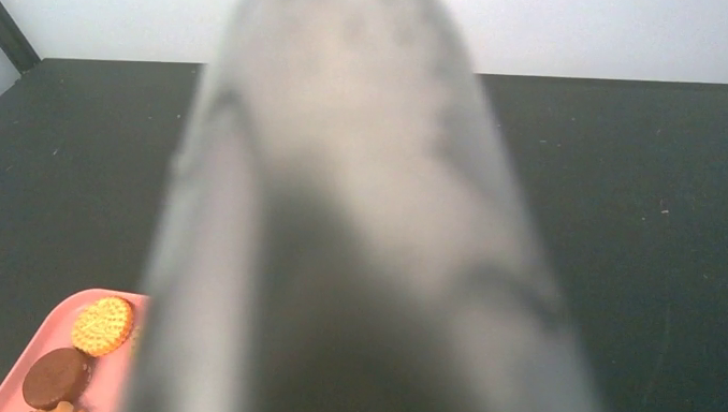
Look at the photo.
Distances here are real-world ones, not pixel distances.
Euclidean distance the point at (621, 225) to the point at (640, 366): 4.6 inches
distance from the point at (499, 75) to the point at (609, 188): 8.7 inches
spatial distance the point at (552, 259) to the point at (87, 126): 21.5 inches
the point at (552, 259) camera range: 14.5 inches
nearer item, the point at (499, 75) vs the point at (609, 188): the point at (609, 188)
viewer distance to the point at (87, 126): 22.1 inches
distance camera to the point at (640, 366): 12.1 inches
the point at (73, 355) z distance from camera: 13.0 inches
